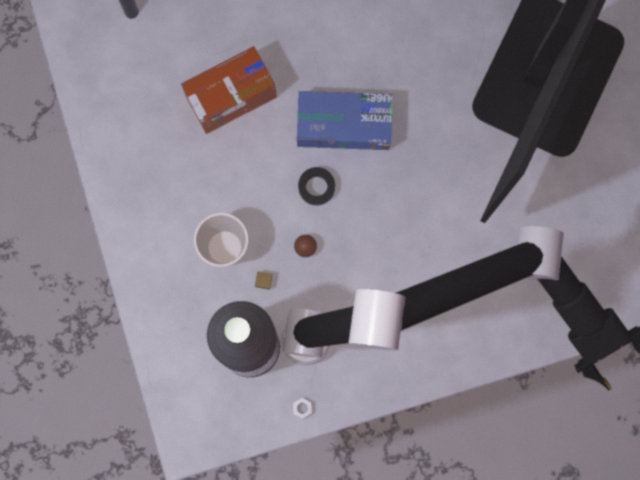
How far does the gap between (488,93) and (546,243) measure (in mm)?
418

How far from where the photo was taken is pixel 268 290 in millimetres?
1868

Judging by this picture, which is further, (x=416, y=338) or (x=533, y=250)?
(x=416, y=338)

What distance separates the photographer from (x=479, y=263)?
4.899 feet

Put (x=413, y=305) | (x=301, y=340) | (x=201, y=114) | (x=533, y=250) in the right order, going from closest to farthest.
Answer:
1. (x=413, y=305)
2. (x=533, y=250)
3. (x=301, y=340)
4. (x=201, y=114)

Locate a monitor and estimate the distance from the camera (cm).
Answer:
[525,81], 190.7 cm

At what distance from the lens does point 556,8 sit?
1.92 metres

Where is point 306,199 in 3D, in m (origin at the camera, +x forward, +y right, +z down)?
(1.870, -0.020, -0.060)

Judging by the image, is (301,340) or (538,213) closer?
(301,340)

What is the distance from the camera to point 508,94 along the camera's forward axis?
1.90 m

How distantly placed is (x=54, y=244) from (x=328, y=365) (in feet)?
3.36

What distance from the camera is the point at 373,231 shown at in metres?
1.88

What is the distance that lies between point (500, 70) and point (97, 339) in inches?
44.97

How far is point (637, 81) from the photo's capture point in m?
1.92

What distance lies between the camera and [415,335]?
1.86m

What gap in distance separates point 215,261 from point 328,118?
0.875 ft

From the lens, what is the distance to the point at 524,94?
6.247 ft

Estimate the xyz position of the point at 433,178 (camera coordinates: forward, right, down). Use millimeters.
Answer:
(1894, 169, -92)
